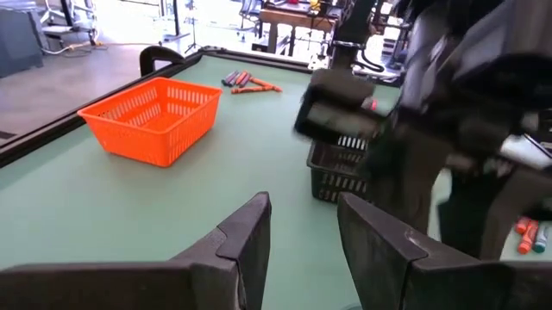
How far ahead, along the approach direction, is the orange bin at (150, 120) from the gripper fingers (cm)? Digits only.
34.1
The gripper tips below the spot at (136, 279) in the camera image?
no
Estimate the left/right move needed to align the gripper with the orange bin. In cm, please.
left by 21.7
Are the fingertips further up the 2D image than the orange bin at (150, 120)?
no
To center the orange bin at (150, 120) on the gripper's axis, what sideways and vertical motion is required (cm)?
left by 21.7; down by 4.3
